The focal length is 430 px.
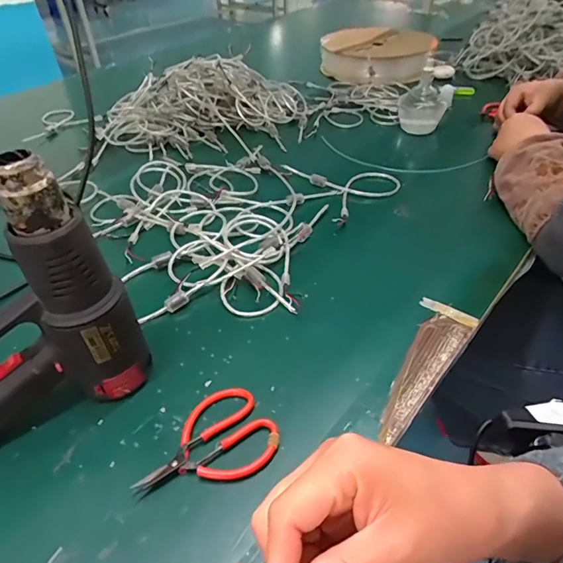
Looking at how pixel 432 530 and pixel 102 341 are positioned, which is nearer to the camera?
pixel 432 530

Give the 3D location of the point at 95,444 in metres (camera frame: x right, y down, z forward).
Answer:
(-0.162, 0.142, 0.370)

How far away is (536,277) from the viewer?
0.582 meters

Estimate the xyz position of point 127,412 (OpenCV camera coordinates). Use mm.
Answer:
(-143, 121, 394)

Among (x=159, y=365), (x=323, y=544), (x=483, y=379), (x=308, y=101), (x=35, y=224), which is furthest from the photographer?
(x=308, y=101)

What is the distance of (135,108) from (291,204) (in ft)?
1.320

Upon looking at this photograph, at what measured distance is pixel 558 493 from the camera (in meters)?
0.224

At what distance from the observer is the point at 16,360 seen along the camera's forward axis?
352 mm

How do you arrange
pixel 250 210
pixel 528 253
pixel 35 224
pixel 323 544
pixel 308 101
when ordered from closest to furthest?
pixel 323 544 → pixel 35 224 → pixel 528 253 → pixel 250 210 → pixel 308 101

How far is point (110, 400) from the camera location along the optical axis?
15.77 inches

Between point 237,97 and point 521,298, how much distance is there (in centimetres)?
62.0

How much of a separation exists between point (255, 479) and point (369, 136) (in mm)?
711

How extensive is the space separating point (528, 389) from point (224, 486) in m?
0.587

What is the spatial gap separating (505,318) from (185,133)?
641 mm

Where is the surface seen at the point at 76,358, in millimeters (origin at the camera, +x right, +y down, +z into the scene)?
(-173, 64, 358)

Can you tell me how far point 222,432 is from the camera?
1.214 ft

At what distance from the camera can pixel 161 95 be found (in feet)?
2.814

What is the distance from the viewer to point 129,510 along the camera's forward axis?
0.327 meters

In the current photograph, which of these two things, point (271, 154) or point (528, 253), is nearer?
point (528, 253)

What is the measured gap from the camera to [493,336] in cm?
67.4

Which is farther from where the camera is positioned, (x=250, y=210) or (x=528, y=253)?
(x=250, y=210)

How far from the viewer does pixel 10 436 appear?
1.238ft

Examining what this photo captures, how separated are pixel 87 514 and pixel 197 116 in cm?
70.5
